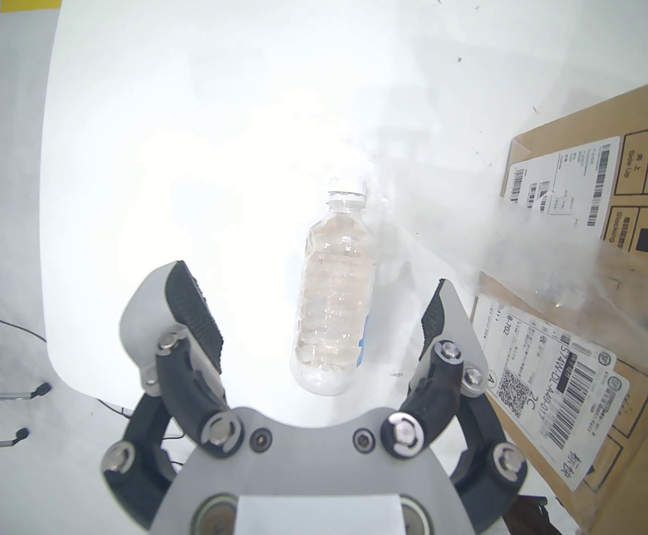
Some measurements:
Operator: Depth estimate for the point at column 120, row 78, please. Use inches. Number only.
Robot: 8
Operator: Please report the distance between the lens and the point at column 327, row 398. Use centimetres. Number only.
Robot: 28
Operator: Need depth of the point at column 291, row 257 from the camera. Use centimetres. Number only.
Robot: 24
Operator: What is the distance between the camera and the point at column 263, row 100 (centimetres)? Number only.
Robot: 21
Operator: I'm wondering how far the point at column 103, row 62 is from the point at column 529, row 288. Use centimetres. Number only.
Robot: 43
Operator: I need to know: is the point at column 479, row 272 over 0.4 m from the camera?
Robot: no
